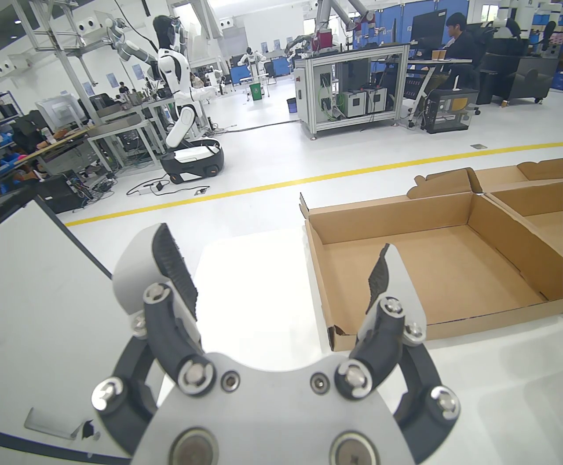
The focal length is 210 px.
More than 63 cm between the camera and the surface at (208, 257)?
No

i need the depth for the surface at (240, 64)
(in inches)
I'd say 220 in.

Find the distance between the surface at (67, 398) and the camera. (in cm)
I'd estimate 37 cm.

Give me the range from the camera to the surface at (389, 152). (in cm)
Roughly 220 cm.

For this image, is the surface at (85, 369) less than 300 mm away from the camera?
No

